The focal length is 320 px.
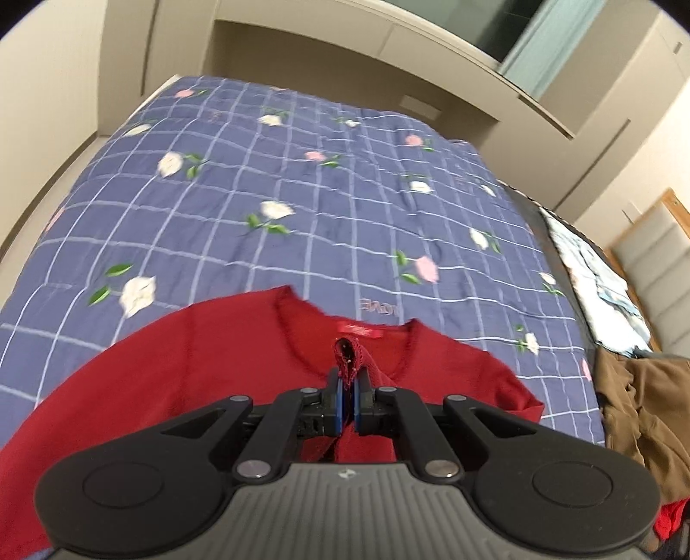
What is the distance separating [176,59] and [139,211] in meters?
1.143

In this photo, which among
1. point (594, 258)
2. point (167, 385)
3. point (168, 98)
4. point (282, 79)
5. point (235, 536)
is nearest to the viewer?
point (235, 536)

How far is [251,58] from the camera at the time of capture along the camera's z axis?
1.145 m

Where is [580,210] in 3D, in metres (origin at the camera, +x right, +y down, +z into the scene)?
(1.568, -0.599, 1.691)

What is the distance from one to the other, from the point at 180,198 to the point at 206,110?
313 mm

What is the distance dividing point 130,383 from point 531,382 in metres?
0.529

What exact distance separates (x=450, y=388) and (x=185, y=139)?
58.1 centimetres

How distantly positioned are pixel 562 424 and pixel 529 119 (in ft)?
4.926

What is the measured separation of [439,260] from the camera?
53.5 centimetres

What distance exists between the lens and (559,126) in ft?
4.134

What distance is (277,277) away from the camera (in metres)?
0.384

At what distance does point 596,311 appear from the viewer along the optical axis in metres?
0.763

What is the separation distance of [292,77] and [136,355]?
5.017 feet

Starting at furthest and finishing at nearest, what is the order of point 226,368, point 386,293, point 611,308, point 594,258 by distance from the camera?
1. point 594,258
2. point 611,308
3. point 386,293
4. point 226,368

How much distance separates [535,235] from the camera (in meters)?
0.893

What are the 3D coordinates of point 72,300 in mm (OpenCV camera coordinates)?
(-302, 2, 254)

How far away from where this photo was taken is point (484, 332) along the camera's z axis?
458 millimetres

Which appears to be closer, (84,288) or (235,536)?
(235,536)

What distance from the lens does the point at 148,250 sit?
1.083 ft

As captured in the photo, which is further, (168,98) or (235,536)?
(168,98)

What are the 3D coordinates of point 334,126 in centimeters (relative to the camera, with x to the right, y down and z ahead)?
(-3.5, -42.1, 70.4)

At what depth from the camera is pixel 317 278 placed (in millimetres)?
409

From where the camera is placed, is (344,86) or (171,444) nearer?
(171,444)
